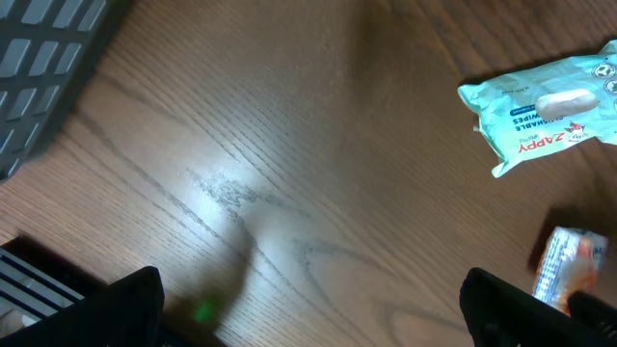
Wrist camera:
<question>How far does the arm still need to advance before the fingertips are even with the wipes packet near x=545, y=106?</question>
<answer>16.7 cm</answer>
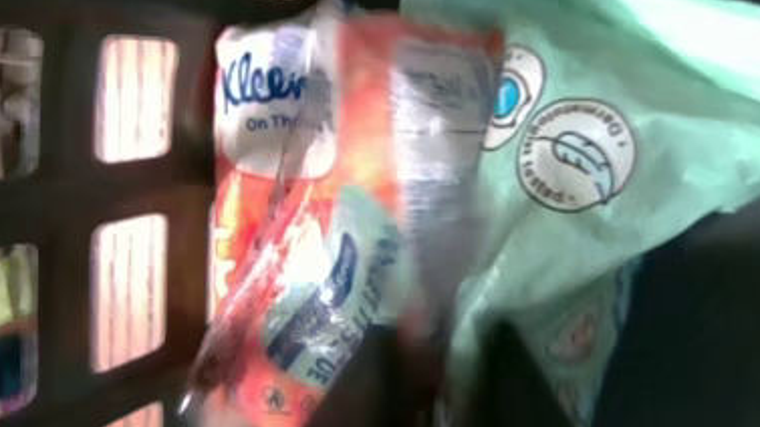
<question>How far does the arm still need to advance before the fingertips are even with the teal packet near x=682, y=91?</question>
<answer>1.7 cm</answer>
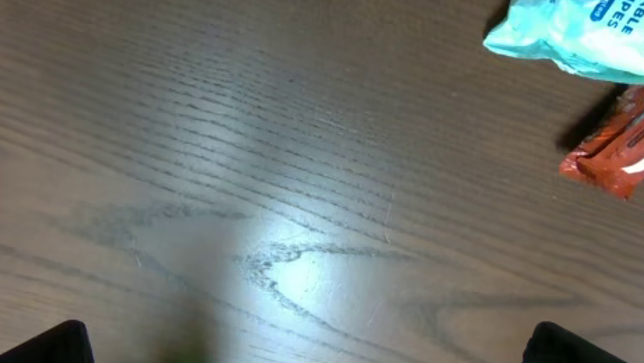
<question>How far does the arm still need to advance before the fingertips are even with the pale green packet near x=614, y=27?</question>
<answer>12.4 cm</answer>
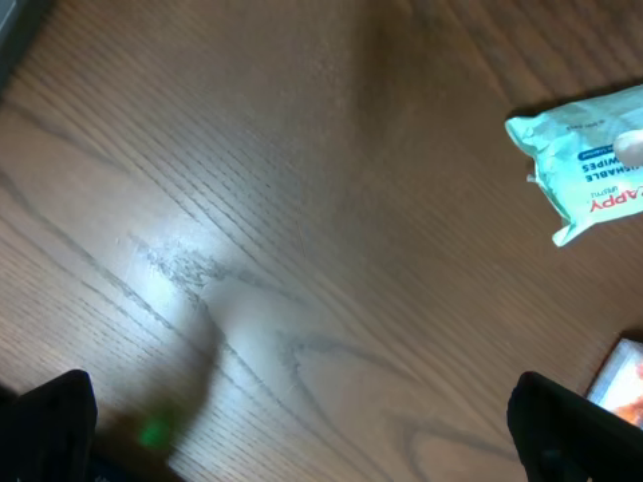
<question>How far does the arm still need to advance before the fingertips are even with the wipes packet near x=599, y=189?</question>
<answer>15.5 cm</answer>
